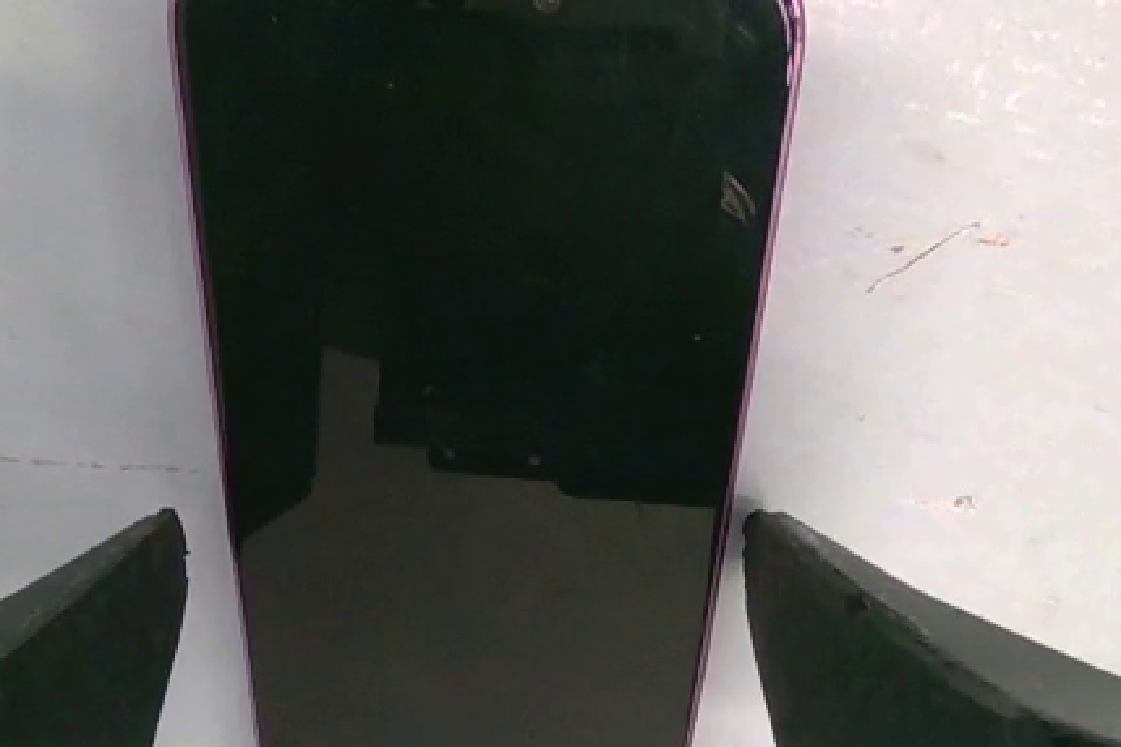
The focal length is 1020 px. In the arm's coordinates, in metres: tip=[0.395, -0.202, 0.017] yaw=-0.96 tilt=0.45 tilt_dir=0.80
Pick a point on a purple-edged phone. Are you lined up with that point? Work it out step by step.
Purple-edged phone: at (482, 296)
Where the gripper would land: (464, 525)
Error right in the image ≈ 0.003 m
Error up in the image ≈ 0.036 m
Image right, in the arm's axes = (cos(yaw), sin(yaw)) = (cos(-0.96), sin(-0.96)) = (0.574, -0.819)
Image up, in the arm's axes = (-sin(yaw), cos(yaw)) = (0.819, 0.574)
Move = error right · image right + error up · image up = 0.003 · (0.574, -0.819) + 0.036 · (0.819, 0.574) = (0.031, 0.018) m
New position = tip + move = (0.395, -0.202) + (0.031, 0.018) = (0.426, -0.184) m
Length of the move = √(0.031² + 0.018²) = 0.036 m
Lined up (within 0.02 m)? 0.036 ≥ 0.02, so no
